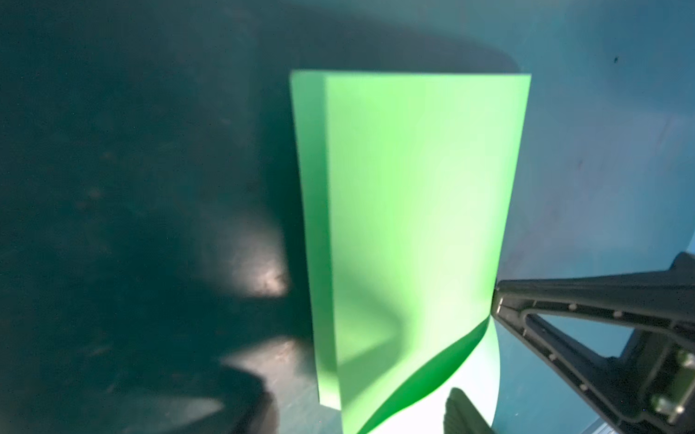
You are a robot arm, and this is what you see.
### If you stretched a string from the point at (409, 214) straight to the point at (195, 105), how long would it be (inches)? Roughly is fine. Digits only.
2

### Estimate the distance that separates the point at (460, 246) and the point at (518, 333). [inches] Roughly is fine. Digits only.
3

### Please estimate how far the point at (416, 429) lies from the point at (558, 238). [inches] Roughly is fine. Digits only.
5

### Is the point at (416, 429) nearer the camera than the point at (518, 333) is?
Yes

